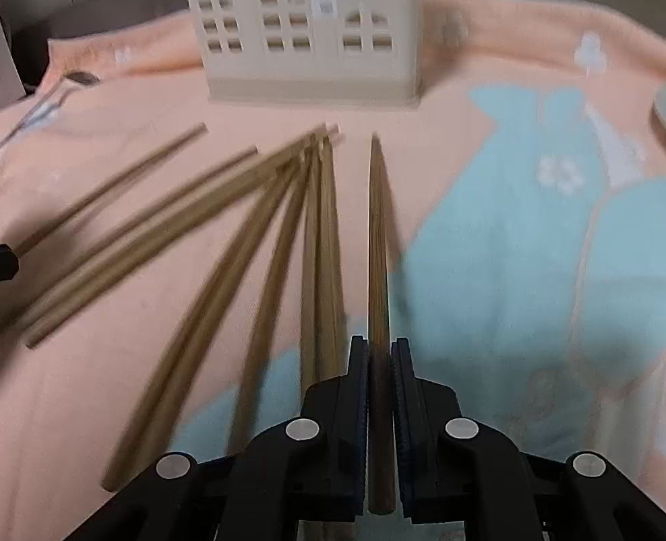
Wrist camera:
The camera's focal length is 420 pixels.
### farther from camera: the surface at (x=222, y=49) or the surface at (x=485, y=347)?
the surface at (x=222, y=49)

### If I'm looking through this camera, how far away is the surface at (x=127, y=21)?
42.2 centimeters

### What is the distance between the camera and the surface at (x=258, y=283)?
20.1 centimeters

